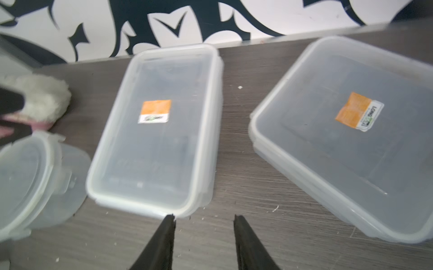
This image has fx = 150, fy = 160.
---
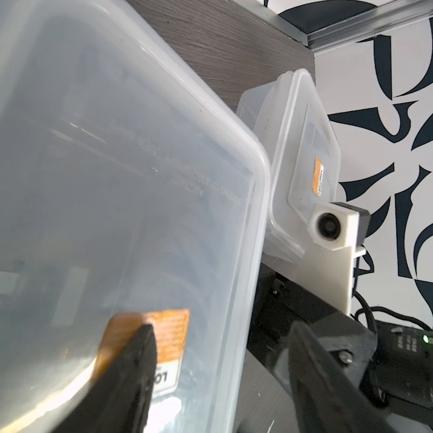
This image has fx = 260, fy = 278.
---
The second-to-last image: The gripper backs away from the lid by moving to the right.
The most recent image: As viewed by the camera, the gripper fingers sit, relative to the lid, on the left.
